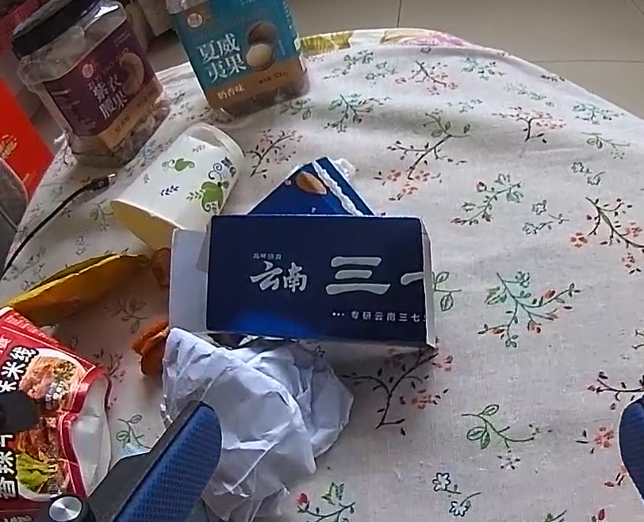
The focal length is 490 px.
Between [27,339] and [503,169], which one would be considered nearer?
[27,339]

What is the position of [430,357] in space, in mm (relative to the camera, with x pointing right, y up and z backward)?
(55, -50, -244)

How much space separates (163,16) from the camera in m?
1.325

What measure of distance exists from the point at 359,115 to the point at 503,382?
0.239 metres

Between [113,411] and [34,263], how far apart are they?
0.658 feet

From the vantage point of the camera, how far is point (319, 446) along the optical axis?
0.222 meters

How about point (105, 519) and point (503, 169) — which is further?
point (503, 169)

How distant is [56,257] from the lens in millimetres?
395

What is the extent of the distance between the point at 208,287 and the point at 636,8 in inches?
47.65

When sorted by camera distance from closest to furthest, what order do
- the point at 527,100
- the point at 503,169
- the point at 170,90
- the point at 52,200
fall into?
the point at 503,169
the point at 527,100
the point at 52,200
the point at 170,90

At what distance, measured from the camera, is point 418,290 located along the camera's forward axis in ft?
0.694

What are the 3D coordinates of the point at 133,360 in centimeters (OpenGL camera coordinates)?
(-12.5, -6.3, -29.9)

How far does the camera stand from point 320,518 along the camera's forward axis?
0.687ft

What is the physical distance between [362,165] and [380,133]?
0.111ft

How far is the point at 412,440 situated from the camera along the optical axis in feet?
0.718

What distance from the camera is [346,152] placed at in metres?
0.357

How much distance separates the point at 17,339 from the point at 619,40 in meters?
1.110

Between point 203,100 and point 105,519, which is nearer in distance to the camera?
point 105,519

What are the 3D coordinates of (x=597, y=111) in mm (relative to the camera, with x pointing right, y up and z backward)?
(222, 128, -345)

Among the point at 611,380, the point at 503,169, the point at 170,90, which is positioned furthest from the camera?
the point at 170,90

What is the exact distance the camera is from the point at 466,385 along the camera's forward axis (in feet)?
0.745

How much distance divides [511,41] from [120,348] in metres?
0.941

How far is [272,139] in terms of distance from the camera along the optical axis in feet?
1.256
